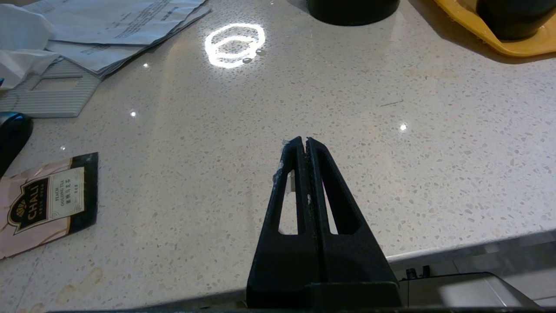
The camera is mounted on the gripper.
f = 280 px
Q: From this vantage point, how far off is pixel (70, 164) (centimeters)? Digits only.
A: 29.2
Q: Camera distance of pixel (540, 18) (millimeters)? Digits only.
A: 296
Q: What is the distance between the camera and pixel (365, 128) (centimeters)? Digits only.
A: 27.3
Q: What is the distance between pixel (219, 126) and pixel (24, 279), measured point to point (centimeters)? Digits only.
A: 21.0
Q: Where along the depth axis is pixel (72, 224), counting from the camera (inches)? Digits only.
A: 9.8
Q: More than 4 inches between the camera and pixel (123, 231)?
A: Yes
